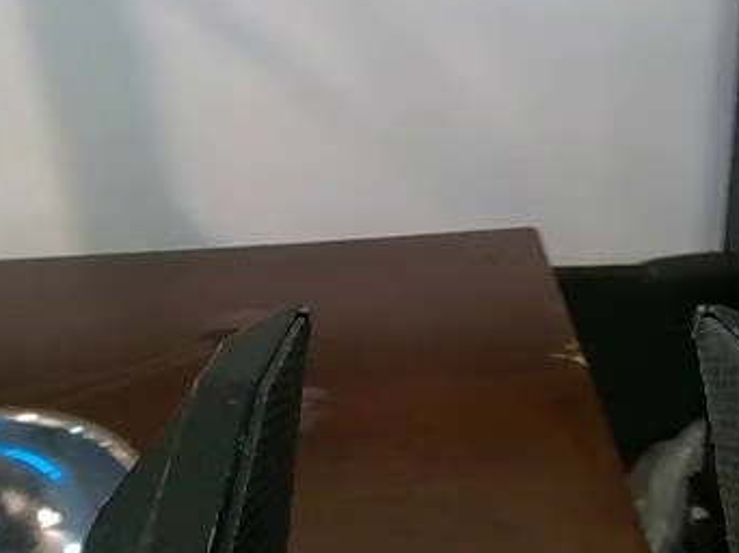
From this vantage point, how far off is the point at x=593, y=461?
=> about 33.0 centimetres
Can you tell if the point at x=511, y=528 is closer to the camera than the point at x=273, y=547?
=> no
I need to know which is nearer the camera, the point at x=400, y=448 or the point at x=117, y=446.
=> the point at x=117, y=446
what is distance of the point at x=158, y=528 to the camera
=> about 7.5 centimetres
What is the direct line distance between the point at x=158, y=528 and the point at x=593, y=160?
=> about 78.3 centimetres
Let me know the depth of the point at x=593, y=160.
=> about 81.2 centimetres
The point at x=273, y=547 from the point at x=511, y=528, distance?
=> about 22.9 centimetres
